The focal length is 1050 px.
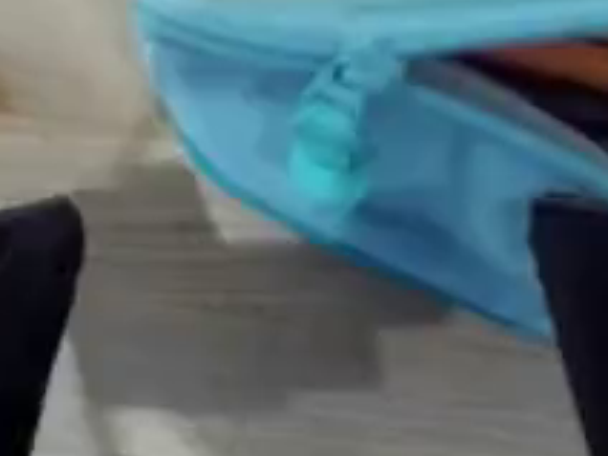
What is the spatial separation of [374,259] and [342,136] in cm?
7.0

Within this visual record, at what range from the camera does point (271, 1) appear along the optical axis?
208 millimetres

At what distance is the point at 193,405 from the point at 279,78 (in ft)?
0.38

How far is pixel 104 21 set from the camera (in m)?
0.28

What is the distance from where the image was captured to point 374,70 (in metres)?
0.20

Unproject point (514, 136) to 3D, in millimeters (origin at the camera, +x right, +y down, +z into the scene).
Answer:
(40, -18, 198)

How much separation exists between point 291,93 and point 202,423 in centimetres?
11.5

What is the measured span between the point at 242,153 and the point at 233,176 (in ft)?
0.04

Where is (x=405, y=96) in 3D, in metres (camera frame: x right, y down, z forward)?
(0.020, -0.026, 0.204)

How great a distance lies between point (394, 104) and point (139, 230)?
0.346 ft

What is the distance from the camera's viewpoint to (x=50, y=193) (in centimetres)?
28.7

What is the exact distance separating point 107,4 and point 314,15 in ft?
0.32

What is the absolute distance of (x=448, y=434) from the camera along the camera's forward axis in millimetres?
285

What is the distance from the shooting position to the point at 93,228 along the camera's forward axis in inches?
11.31

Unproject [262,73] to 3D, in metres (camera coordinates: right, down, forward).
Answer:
(-0.008, -0.032, 0.211)

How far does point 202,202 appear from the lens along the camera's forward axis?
283mm

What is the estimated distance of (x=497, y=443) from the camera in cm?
28.4

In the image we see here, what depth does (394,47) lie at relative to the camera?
0.653 ft
